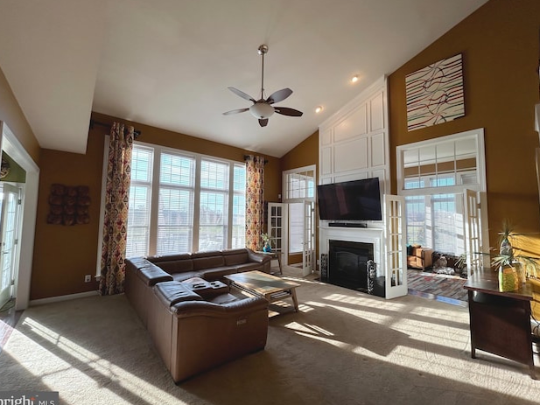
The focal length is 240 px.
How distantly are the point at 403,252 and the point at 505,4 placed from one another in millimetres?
4316

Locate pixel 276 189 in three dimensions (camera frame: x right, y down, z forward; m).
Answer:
(0.19, -0.40, 7.40)

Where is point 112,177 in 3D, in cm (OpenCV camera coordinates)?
(-296, -48, 457)

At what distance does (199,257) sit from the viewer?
5.12m

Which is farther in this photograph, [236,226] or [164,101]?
[236,226]

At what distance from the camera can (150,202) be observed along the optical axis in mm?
5095

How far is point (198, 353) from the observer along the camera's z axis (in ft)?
7.27

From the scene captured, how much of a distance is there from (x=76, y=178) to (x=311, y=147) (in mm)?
5268

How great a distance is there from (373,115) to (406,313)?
12.9 feet

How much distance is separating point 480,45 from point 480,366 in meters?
4.77

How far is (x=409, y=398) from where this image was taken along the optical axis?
198 centimetres

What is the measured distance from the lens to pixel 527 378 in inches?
87.8

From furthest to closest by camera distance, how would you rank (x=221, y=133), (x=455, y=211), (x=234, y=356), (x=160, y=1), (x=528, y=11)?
(x=455, y=211) > (x=221, y=133) > (x=528, y=11) > (x=160, y=1) > (x=234, y=356)

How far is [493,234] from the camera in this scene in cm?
382

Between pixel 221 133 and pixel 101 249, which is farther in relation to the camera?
pixel 221 133

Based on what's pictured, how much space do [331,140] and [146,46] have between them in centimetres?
428

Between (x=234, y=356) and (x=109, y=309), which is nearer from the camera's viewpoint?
(x=234, y=356)

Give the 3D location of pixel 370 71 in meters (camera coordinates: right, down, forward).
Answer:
(2.03, -2.65, 4.90)

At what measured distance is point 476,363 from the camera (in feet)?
8.08

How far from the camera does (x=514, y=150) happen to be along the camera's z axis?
12.0 ft

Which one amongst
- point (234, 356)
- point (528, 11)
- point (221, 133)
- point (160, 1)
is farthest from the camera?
point (221, 133)

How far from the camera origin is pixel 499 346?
239 centimetres

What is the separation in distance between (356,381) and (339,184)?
13.3ft
